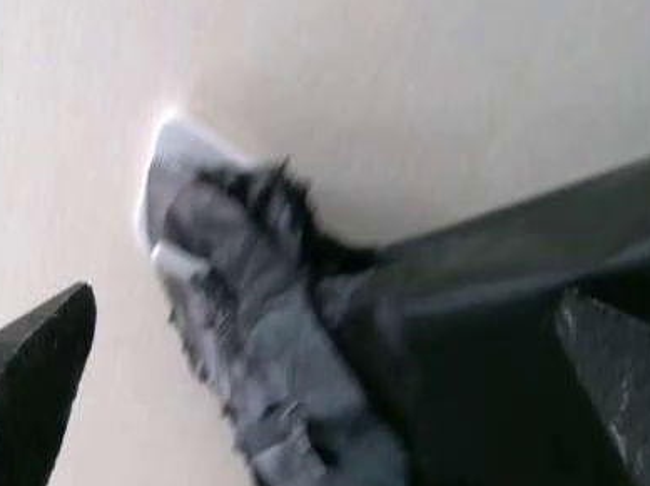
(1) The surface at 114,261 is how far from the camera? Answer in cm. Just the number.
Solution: 24.6
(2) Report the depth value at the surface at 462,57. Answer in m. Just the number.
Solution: 0.189
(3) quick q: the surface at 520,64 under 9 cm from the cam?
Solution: nope
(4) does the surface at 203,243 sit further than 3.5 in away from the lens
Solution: yep
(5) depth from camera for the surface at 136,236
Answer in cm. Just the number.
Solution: 23.9
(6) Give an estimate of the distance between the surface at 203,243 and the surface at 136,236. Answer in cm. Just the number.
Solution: 8.5
